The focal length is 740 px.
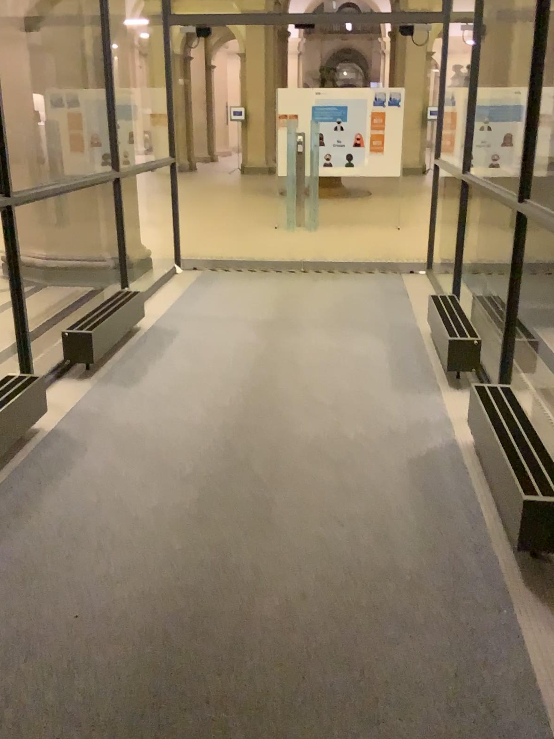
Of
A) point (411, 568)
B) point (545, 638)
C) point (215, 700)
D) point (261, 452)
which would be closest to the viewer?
point (215, 700)

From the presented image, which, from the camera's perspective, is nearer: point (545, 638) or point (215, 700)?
point (215, 700)

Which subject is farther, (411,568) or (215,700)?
(411,568)

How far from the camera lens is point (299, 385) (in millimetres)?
4535

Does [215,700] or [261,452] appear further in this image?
[261,452]

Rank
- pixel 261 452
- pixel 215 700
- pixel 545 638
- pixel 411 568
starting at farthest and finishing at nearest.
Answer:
pixel 261 452
pixel 411 568
pixel 545 638
pixel 215 700

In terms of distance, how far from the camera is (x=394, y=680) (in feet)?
7.19

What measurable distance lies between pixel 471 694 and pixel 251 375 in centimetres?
281

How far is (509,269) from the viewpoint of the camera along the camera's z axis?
12.5ft

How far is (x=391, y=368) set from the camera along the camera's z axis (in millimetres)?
4822

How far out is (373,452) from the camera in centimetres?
368

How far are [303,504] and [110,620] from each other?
102cm

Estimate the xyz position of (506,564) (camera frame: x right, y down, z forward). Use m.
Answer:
(0.85, 0.72, 2.75)

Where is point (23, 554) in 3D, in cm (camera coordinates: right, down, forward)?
(-96, 69, 282)

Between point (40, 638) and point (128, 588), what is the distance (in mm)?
344

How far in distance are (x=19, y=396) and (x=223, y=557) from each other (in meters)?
1.44

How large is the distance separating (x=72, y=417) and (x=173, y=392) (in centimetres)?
63

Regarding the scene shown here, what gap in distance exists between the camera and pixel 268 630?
240 cm

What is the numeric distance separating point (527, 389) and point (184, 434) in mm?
1769

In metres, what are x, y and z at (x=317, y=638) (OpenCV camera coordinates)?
(0.13, 0.85, 2.37)

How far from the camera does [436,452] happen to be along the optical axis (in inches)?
145

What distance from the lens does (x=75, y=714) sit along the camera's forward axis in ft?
6.79

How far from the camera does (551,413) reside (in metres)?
3.49
